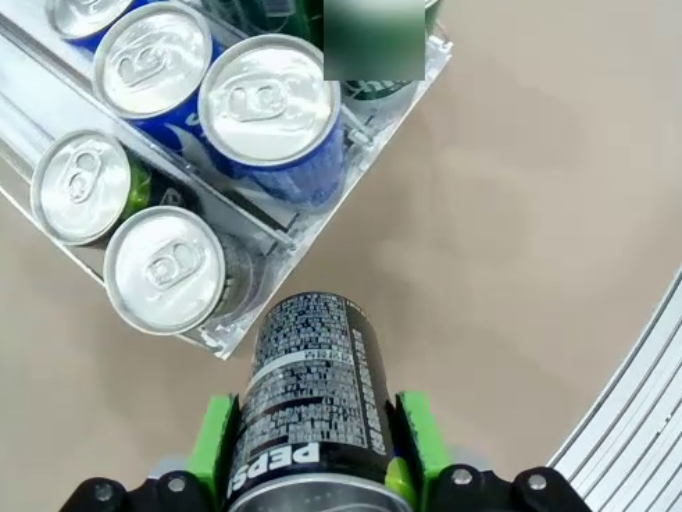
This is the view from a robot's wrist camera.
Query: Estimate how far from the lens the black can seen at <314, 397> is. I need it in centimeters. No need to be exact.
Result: I'd estimate 13 cm.
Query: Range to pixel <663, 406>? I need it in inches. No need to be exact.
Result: 17 in, roughly.
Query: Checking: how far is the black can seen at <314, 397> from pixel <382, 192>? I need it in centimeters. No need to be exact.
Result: My estimate is 20 cm.
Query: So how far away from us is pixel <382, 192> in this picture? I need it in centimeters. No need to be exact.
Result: Roughly 32 cm from the viewpoint.
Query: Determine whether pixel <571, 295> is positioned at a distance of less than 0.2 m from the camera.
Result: No.
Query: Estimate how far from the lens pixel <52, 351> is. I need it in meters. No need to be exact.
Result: That's 0.32 m.
